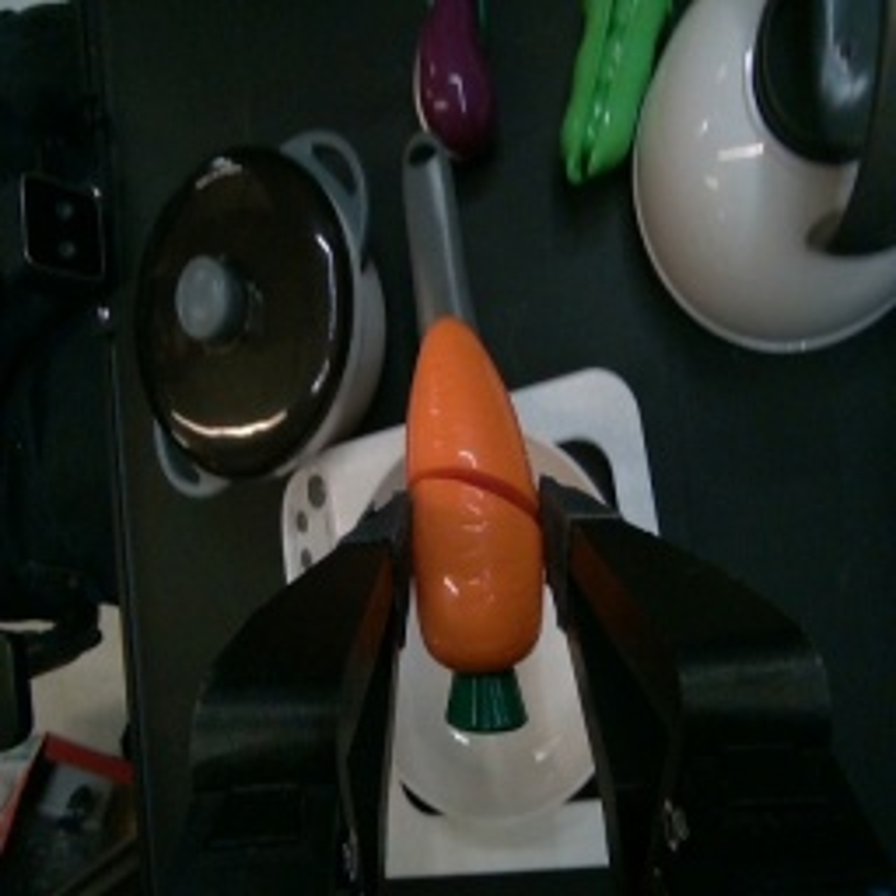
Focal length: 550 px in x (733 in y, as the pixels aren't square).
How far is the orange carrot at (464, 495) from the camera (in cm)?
13.5
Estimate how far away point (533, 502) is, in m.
0.136
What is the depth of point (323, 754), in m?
0.070
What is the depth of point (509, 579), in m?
0.128
